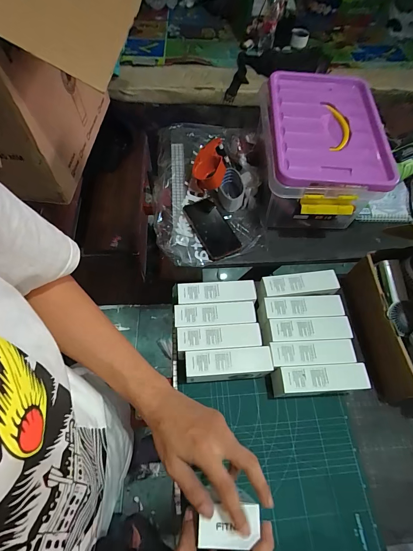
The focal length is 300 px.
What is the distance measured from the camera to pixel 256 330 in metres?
0.519

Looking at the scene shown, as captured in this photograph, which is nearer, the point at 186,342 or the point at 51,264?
the point at 51,264

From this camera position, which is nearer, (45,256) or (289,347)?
(45,256)

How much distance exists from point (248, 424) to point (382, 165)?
54.5 cm

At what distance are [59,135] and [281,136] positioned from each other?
0.581 m

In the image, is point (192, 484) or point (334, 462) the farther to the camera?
point (334, 462)

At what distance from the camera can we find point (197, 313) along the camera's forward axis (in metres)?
0.527

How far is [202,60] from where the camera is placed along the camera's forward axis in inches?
53.01

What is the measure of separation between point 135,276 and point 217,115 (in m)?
0.809

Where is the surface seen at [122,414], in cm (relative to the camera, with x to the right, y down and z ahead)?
(-15.1, 24.9, 53.2)

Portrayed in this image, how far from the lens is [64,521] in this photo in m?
0.245

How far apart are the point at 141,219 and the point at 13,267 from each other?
90.1 cm

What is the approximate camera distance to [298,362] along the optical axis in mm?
496

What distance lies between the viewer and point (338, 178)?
57.5 centimetres

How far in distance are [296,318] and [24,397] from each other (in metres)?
0.435

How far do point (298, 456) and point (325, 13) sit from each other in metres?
1.966

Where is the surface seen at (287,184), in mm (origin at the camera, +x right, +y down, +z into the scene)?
(154, -174, 568)

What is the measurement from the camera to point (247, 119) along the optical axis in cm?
133.2

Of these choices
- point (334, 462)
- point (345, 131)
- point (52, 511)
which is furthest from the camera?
point (345, 131)

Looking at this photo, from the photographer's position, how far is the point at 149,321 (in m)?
1.523

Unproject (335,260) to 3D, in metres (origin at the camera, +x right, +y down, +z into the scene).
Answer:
(0.300, -0.035, 0.690)

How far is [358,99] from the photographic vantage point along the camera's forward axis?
2.283ft

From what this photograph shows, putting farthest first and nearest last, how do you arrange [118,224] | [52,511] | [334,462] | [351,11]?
[351,11] → [118,224] → [334,462] → [52,511]
